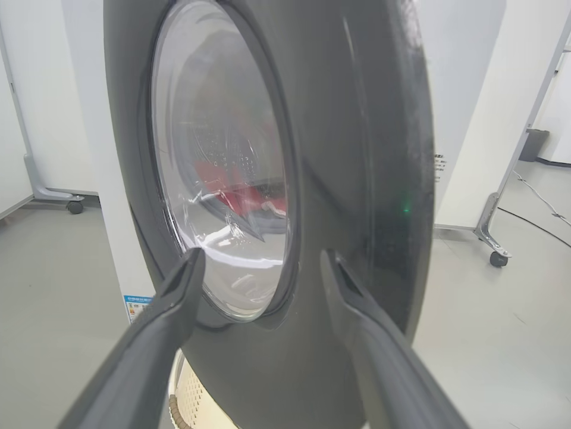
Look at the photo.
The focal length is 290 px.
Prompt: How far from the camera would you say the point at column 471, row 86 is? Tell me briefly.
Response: Around 412 mm.

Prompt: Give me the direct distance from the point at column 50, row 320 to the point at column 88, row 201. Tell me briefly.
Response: About 717 mm apart.

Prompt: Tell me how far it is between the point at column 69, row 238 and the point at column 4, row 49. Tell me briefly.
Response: 664 mm or so.

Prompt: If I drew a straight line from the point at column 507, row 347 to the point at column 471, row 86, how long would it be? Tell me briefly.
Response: About 658 mm, straight-line.

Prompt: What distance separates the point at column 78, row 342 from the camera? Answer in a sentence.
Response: I'd say 597 mm.

